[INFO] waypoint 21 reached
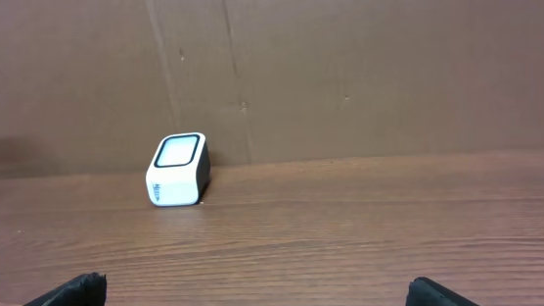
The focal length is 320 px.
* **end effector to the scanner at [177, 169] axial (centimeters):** 40.6
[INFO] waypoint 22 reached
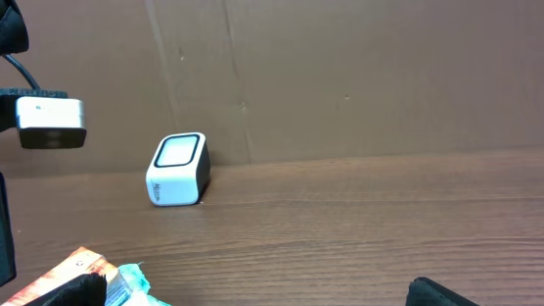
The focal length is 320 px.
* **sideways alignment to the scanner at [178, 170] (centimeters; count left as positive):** 13.0
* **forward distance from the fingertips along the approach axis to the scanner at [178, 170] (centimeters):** 40.2
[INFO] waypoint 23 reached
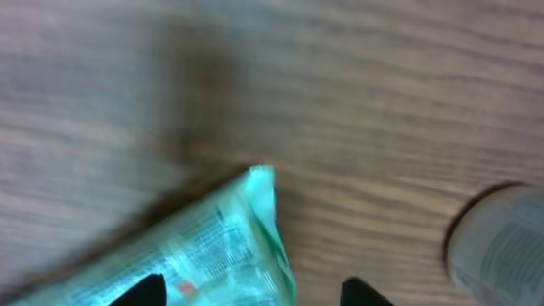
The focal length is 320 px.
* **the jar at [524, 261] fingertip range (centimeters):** 12.0
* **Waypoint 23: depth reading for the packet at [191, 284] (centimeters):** 13.3
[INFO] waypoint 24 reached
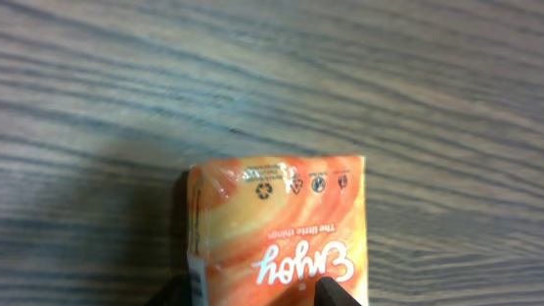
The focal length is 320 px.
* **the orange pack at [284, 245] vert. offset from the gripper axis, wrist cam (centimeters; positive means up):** 1.8
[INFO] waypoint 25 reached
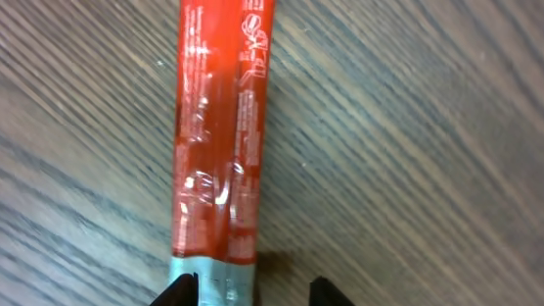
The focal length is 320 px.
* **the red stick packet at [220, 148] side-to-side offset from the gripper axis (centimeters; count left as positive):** 1.2
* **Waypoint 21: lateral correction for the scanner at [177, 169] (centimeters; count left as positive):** 13.2
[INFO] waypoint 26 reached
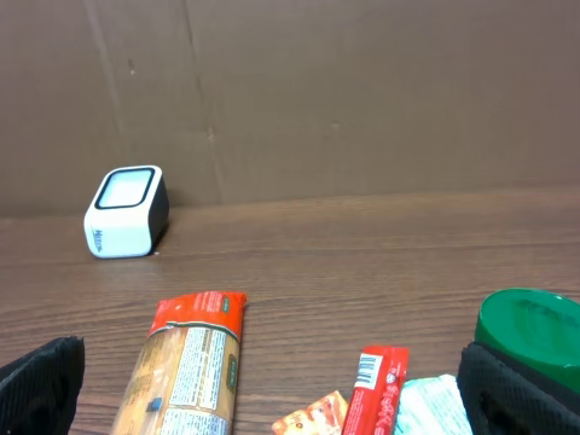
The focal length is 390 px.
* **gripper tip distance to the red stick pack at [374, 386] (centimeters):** 19.3
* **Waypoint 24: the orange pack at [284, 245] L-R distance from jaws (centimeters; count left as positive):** -0.8
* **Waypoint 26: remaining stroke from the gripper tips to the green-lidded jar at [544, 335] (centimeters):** 10.2
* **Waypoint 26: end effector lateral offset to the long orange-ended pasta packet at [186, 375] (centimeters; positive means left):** 6.4
